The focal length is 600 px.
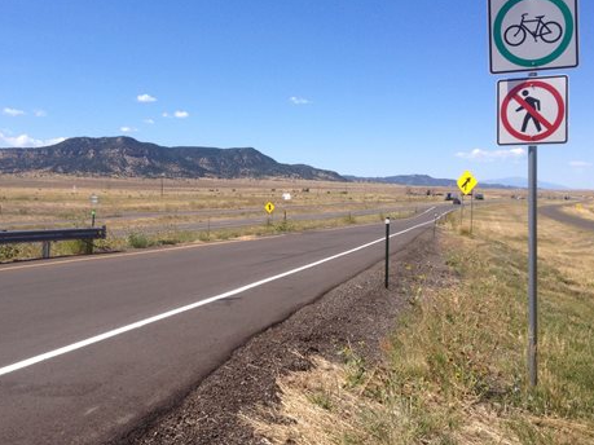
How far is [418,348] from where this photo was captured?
20.8 feet

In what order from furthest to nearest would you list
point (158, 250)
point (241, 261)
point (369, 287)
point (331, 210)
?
1. point (331, 210)
2. point (158, 250)
3. point (241, 261)
4. point (369, 287)

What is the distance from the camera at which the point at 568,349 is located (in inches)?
299

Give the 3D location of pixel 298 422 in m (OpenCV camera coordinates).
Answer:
(0.01, 1.49, 4.56)

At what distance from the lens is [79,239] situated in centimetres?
1898

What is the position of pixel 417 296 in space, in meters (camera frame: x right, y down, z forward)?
(1.82, 1.12, 9.22)

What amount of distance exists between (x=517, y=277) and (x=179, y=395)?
44.1 ft

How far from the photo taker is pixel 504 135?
5.26m

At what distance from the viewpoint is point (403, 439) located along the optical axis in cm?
410

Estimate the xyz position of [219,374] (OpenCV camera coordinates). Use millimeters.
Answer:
(-770, 1504, 5997)

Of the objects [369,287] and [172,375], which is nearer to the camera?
[172,375]

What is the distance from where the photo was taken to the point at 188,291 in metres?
11.2

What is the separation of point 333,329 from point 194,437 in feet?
13.6

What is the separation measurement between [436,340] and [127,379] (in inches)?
126

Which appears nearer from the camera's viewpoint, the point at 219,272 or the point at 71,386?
the point at 71,386

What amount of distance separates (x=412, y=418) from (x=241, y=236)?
2377 cm

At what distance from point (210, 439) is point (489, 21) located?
13.8 ft

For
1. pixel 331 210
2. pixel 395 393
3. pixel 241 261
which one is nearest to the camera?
pixel 395 393

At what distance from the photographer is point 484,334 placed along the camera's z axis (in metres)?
8.14

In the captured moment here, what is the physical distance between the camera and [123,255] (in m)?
17.9

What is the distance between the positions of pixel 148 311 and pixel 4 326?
6.81 feet

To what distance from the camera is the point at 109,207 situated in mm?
64342
